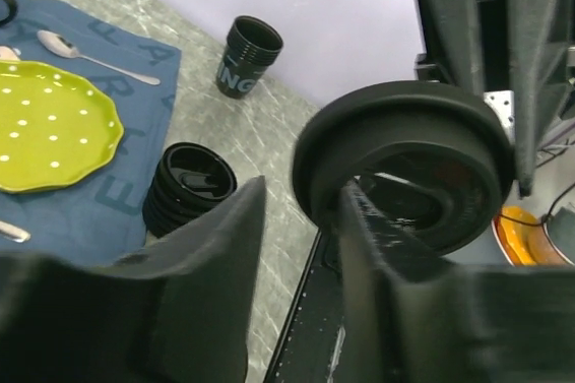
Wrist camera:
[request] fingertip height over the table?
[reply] roughly 34.1 cm
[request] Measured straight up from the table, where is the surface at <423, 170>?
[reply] roughly 37.4 cm
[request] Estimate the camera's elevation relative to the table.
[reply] roughly 44.4 cm
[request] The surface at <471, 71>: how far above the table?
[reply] roughly 39.9 cm
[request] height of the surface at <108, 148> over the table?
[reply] roughly 1.7 cm
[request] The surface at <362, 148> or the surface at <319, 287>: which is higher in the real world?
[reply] the surface at <362, 148>
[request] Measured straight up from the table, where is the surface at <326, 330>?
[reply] roughly 0.0 cm
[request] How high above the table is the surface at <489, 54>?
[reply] roughly 39.8 cm
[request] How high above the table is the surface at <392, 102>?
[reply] roughly 38.6 cm
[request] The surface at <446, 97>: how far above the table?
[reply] roughly 39.7 cm
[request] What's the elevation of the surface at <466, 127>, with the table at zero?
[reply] roughly 39.2 cm
